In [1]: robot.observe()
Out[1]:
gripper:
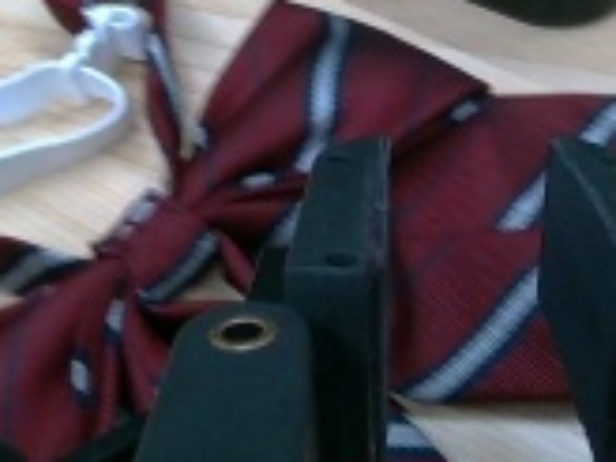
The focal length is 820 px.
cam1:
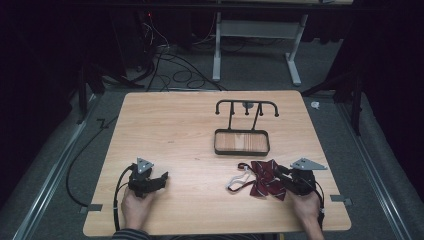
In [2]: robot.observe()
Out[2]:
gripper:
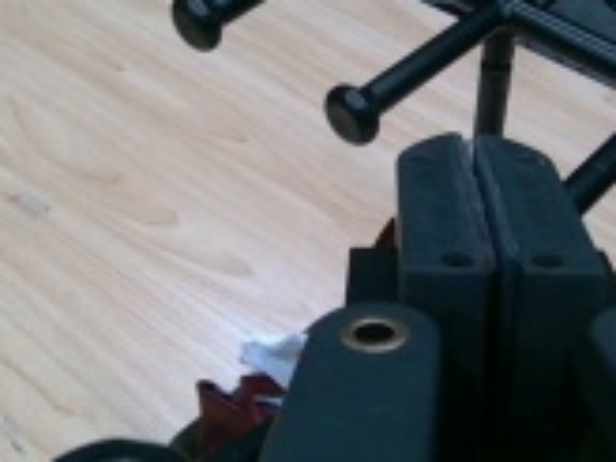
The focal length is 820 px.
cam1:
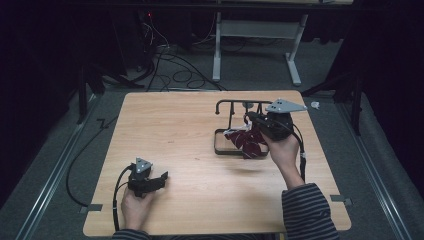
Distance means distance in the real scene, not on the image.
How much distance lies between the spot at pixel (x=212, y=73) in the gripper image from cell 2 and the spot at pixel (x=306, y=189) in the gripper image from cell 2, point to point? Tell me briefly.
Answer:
11.2 cm or so.
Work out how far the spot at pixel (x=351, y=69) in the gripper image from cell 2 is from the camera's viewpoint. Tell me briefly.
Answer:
About 47.7 cm.
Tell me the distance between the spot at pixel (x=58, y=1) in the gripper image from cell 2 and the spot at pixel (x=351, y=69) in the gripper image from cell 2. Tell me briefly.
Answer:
approx 20.1 cm
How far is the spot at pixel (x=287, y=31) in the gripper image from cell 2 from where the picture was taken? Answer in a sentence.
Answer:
The depth is 50.6 cm.
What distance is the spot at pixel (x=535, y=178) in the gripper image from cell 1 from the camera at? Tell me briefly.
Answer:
Estimated at 14.6 cm.
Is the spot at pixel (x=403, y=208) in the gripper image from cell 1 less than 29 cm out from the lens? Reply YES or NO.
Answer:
YES.
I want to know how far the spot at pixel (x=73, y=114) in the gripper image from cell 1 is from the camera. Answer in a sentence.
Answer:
That's 18.0 cm.
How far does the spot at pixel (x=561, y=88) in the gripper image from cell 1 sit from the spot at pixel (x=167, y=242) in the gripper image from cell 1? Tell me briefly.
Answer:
Just about 8.5 cm.
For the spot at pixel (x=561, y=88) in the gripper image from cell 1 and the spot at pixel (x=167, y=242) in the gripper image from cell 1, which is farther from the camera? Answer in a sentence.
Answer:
The spot at pixel (x=561, y=88) in the gripper image from cell 1 sits farther back.
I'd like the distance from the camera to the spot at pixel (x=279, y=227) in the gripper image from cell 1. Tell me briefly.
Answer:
Close to 14.2 cm.
